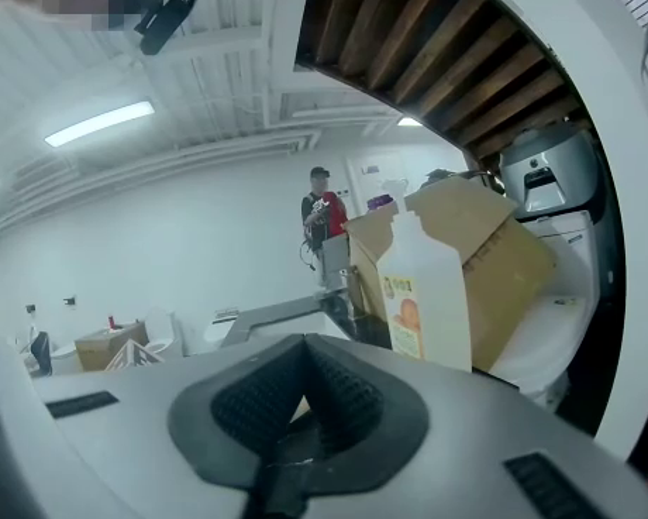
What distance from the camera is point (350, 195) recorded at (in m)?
3.06

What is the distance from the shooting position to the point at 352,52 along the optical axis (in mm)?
1273

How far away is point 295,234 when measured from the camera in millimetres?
2866

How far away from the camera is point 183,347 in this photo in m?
2.47

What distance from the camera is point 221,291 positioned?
262.6cm

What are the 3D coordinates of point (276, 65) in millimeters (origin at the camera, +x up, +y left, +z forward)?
(1653, 386, 1353)

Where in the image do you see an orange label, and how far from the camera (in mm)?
[407,318], 243 mm

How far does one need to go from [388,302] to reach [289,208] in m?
2.75

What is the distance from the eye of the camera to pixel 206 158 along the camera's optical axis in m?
2.44

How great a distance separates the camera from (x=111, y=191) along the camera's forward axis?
7.225 feet

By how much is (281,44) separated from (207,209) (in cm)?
217.8

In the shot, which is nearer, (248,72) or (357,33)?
(357,33)

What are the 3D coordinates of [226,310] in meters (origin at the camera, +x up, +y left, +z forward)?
(-0.701, 1.271, 2.628)

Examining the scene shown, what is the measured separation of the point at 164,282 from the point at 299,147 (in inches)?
105.66

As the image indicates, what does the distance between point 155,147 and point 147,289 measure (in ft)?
6.57

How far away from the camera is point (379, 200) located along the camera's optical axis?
124.3 cm

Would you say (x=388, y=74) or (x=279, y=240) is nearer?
(x=388, y=74)

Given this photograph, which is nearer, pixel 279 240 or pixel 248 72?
pixel 248 72
